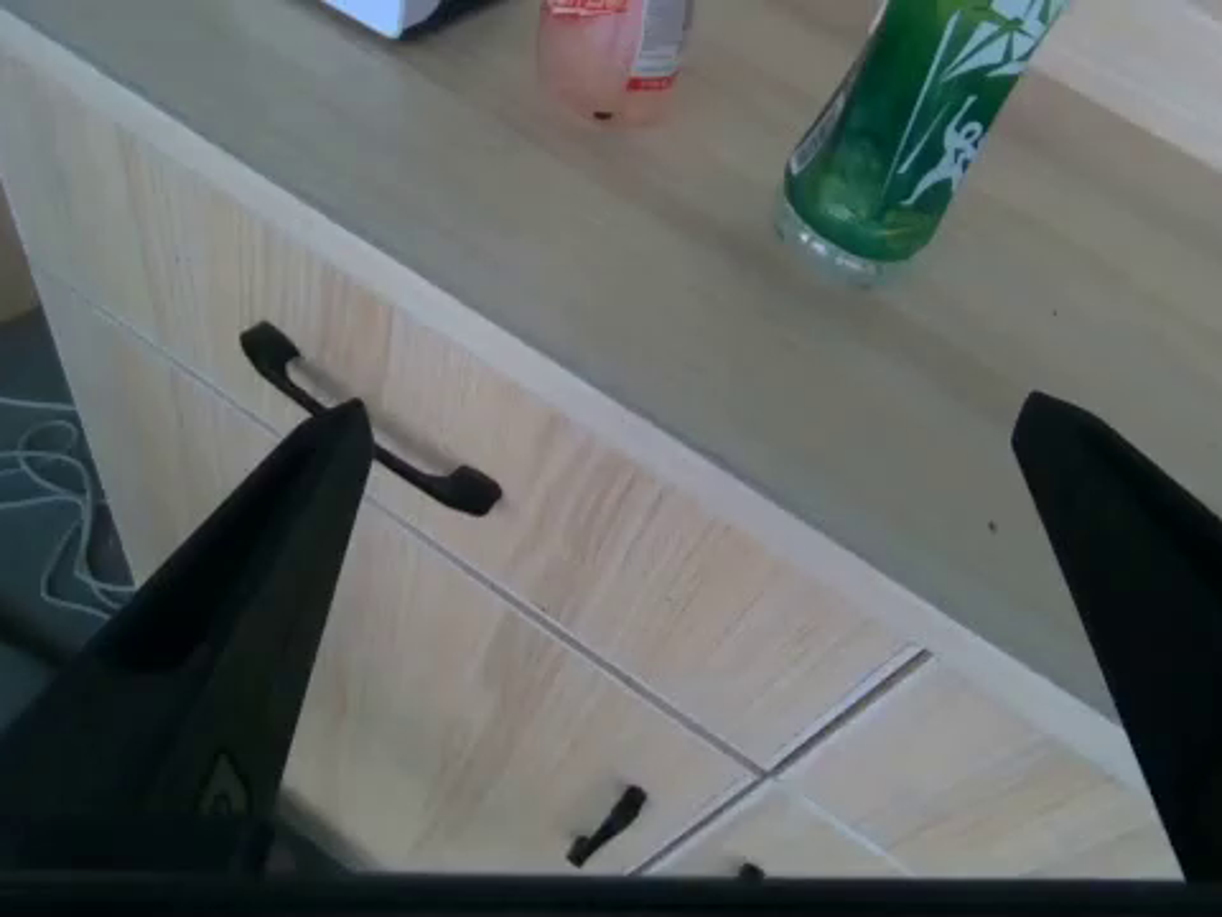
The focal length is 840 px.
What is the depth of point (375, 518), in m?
0.436
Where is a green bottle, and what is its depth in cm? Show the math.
Pixel: (887, 149)
Edges: (845, 76), (976, 151)
Size in pixels = √((976 - 845)² + (151 - 76)²) = 151 px
Real size ≈ 5.6 cm
Distance from the camera = focal length · real size / size in pixels = 840 · 5.6 / 151 = 31.2 cm
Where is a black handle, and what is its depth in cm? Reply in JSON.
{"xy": [464, 487], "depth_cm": 35.0}
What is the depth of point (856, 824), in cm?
40.5
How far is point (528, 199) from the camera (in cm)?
34.1
